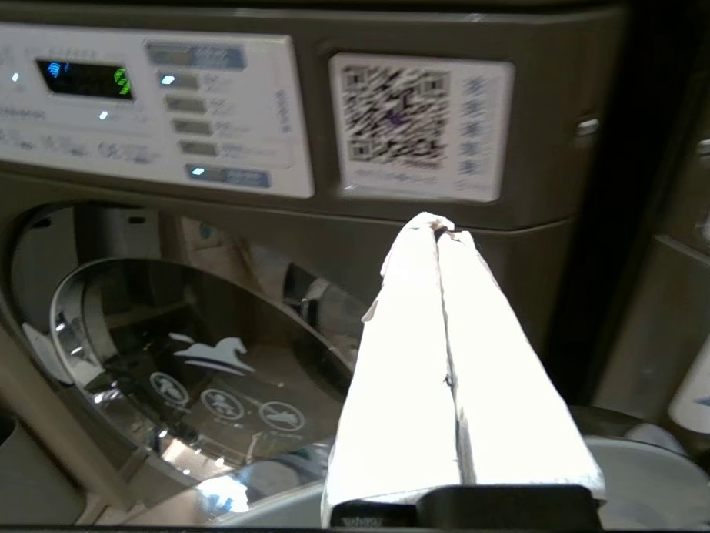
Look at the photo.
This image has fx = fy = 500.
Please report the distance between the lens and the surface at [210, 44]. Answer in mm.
~299 millimeters
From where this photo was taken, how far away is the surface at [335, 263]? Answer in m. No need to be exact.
~0.38 meters
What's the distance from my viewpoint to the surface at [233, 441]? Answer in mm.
~668 millimeters
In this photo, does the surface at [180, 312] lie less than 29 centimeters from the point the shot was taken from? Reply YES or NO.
NO
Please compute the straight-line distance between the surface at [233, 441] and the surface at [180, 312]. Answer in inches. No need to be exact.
~9 inches
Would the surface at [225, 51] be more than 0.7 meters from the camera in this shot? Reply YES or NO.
NO
